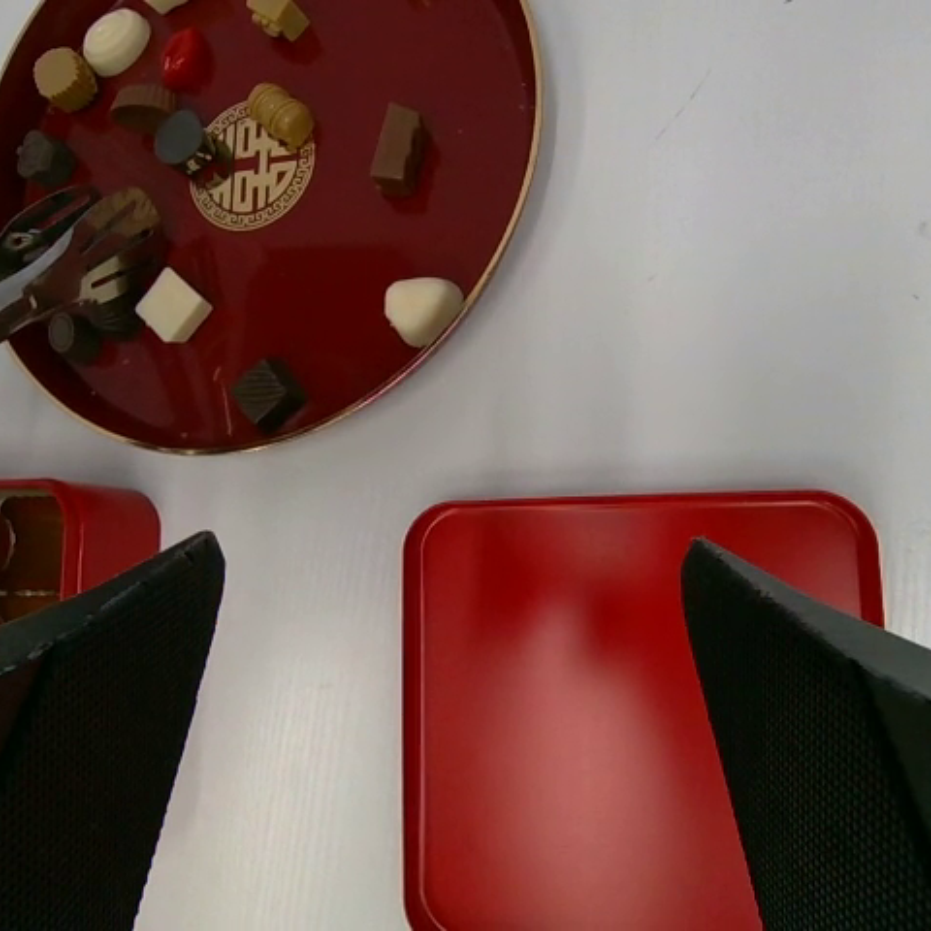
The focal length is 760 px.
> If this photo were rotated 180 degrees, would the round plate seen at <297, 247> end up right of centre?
yes
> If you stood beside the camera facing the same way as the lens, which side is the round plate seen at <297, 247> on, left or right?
left
